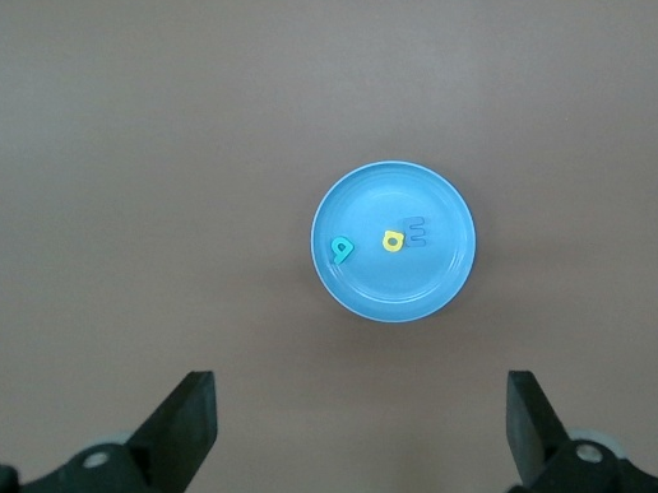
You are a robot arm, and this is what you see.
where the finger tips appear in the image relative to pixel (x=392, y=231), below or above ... below
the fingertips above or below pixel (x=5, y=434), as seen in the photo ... above
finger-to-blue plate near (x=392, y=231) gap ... 44.6 cm
